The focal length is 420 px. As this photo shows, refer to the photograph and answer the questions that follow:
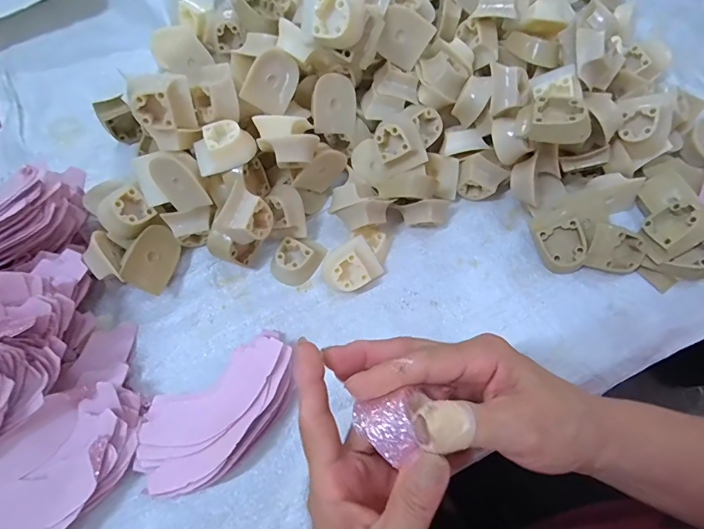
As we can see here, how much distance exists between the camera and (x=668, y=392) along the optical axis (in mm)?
987

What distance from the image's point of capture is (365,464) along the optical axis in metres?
0.230

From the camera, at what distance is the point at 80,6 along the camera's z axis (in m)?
0.498

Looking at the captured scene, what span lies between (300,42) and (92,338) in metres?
0.301

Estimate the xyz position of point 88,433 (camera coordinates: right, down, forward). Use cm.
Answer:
(-19.6, 12.6, 31.0)

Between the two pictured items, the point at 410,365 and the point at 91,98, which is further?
the point at 91,98

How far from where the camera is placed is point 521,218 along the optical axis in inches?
15.81

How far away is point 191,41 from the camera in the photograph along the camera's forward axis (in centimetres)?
44.3

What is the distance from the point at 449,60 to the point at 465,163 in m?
0.094

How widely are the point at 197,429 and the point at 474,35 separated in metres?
0.419

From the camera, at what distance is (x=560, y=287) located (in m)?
0.374

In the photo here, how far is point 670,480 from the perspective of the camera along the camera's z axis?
0.229 m

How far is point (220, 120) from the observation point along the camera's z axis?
1.117ft

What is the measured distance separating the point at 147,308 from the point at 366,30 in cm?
29.7

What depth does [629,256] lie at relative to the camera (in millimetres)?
363

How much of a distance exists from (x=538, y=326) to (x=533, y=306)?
18mm

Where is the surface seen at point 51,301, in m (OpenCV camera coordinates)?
(-0.219, 0.027, 0.302)

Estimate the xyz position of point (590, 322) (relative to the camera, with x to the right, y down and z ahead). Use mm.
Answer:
(204, 50, 356)

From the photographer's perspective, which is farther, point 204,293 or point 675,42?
point 675,42

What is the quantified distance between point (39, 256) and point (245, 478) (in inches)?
9.52

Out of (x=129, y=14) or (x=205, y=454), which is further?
(x=129, y=14)

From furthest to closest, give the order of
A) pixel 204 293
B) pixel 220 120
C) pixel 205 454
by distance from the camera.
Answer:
pixel 204 293, pixel 220 120, pixel 205 454

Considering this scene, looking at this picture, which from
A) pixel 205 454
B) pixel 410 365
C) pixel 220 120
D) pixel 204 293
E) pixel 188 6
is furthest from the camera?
pixel 188 6
